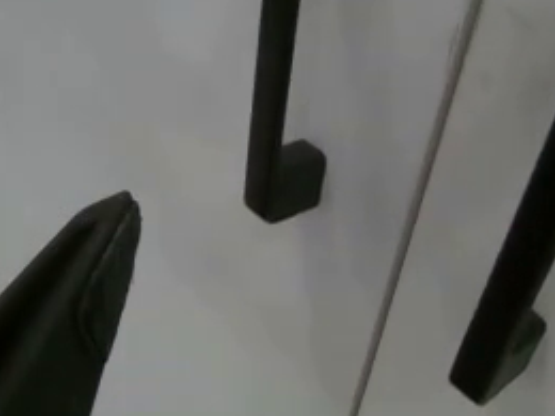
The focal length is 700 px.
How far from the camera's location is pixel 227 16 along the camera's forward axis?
0.205 m

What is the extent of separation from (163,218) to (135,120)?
0.039 meters

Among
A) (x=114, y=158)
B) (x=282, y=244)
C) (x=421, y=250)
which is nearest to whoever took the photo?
(x=421, y=250)

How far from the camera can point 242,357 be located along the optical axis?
0.271 m

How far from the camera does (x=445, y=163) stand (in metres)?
0.159

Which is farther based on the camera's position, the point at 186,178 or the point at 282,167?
the point at 186,178

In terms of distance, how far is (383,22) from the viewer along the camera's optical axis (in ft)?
0.526

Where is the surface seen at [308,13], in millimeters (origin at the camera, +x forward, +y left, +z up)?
(178, -8, 49)

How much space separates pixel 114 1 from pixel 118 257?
16.3 centimetres

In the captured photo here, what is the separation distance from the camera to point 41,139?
35.6 centimetres

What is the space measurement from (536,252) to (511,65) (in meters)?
0.041

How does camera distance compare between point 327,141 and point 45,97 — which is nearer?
point 327,141

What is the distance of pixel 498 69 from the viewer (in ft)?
0.459

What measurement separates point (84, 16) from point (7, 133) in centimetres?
14.0

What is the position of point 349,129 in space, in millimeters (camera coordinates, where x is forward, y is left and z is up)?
(181, -19, 20)

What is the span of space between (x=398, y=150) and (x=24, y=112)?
9.69 inches

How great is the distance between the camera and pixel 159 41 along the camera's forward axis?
23.9 cm

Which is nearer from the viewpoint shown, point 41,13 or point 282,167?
point 282,167

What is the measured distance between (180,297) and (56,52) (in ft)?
0.377

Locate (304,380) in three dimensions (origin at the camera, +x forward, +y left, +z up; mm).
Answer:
(242, -9, -60)

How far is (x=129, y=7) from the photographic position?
0.246 meters

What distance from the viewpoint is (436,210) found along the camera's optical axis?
0.547 ft

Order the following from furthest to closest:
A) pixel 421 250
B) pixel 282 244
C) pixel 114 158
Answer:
pixel 114 158 > pixel 282 244 > pixel 421 250
